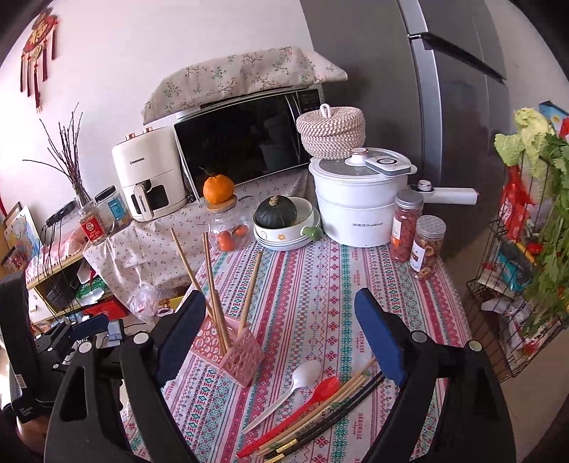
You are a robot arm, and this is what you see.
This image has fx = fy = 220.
Question: Suppose the lens is sharp at the distance of the dark squash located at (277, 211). Is the red spoon located at (324, 389) blurry from being behind the focus or in front of the focus?
Answer: In front of the focus

Question: Would the white spoon located at (307, 373) need a longer hook than the white cooker to pull it in to the camera?
Answer: No

